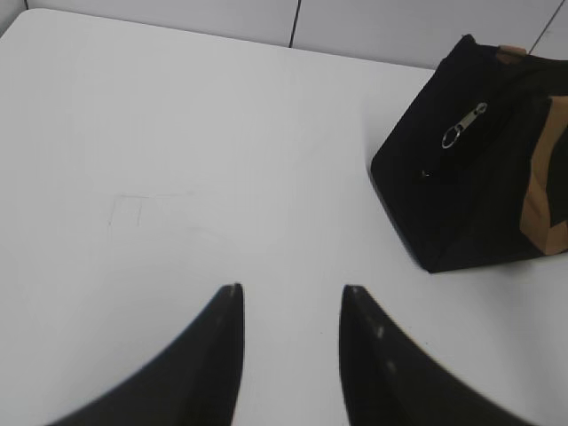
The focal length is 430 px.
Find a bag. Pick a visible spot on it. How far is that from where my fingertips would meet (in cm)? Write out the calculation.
Where the fingertips would meet: pixel (294, 318), depth ≈ 12.0 cm
Bag: pixel (470, 169), depth ≈ 36.8 cm
Ahead = object depth − fingertip depth = 36.8 − 12.0 = 24.8 cm
Right of the fingertips ≈ 15.3 cm
Down from the fingertips ≈ -5.9 cm
Distance = √(ahead² + right² + down²) = √(24.8² + 15.3² + (-5.9)²) = 29.7 cm
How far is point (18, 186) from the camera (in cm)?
43.6
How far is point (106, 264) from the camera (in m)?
0.394
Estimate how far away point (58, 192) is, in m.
0.439
